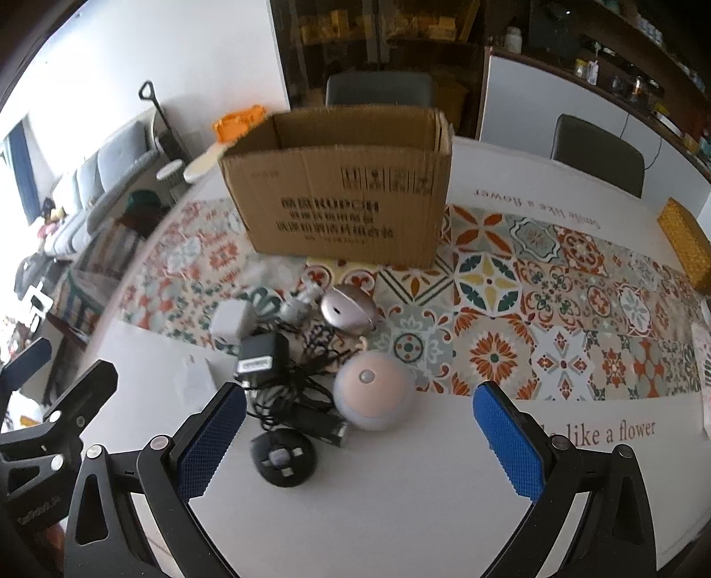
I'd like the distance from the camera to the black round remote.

194 mm

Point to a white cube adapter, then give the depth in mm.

<231, 321>, 264 mm

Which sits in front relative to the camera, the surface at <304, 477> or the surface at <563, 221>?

the surface at <304, 477>

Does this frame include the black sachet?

no

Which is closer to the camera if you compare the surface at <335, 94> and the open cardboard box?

the open cardboard box

